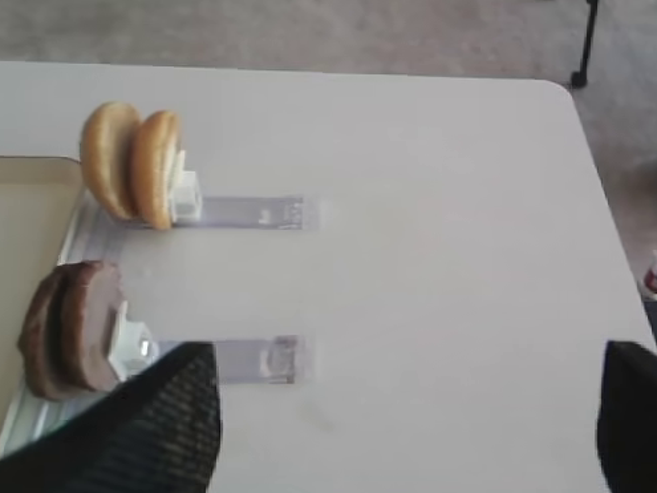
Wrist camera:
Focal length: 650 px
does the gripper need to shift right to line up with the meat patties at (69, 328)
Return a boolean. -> false
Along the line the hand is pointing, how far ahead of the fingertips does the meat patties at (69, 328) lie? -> 9.7 inches or so.
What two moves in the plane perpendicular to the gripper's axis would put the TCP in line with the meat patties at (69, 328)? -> It's 8.1 inches left and 4.8 inches down in the gripper's frame.
